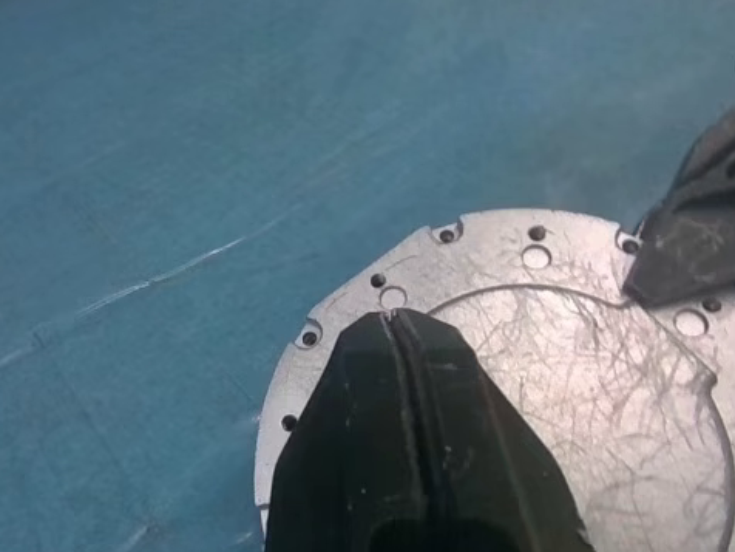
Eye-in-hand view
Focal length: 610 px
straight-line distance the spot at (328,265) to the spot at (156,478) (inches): 3.0
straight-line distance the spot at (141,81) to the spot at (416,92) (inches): 4.5
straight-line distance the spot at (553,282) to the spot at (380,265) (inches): 1.3
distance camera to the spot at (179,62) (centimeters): 25.7
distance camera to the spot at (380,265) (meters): 0.126
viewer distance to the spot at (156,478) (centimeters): 14.2
